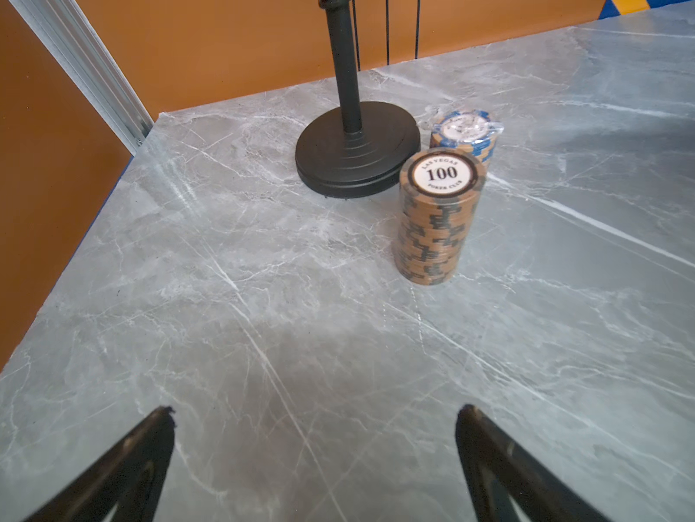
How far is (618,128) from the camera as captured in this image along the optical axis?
24.7cm

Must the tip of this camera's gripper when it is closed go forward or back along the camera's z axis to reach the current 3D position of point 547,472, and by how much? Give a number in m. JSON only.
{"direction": "back", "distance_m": 0.020}

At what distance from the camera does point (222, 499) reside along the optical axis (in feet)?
0.477

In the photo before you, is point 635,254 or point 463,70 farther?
point 463,70

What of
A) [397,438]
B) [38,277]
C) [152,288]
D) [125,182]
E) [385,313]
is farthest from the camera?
[125,182]

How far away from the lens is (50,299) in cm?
23.5

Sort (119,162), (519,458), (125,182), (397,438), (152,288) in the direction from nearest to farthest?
1. (519,458)
2. (397,438)
3. (152,288)
4. (125,182)
5. (119,162)

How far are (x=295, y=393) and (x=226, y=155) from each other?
253 mm

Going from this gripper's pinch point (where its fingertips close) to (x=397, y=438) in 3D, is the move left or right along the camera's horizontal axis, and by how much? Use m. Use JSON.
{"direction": "right", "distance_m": 0.036}

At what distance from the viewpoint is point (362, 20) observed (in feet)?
1.150

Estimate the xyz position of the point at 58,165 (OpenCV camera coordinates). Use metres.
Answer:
(-0.316, -0.098, 0.284)

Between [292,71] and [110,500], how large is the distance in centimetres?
43.5

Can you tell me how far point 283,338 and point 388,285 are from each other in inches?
3.03

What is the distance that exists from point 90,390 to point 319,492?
169mm

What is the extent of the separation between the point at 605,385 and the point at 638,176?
0.146m

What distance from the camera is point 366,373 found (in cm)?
17.1

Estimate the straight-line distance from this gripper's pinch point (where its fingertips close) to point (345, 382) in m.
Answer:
0.077

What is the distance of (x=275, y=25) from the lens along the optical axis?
34.2 cm

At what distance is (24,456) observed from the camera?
0.543 ft

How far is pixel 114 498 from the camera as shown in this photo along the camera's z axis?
60mm

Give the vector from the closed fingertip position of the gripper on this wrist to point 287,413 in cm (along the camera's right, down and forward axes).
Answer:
(-2.3, 3.1, 6.9)

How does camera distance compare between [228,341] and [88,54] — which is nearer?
[228,341]

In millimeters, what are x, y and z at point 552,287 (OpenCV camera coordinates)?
(118, 14, 185)

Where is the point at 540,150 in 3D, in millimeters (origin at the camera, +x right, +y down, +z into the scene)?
(150, -82, 247)

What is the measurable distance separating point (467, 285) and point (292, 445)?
0.135 meters

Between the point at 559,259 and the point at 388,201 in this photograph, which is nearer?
the point at 559,259

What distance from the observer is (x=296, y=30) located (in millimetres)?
349
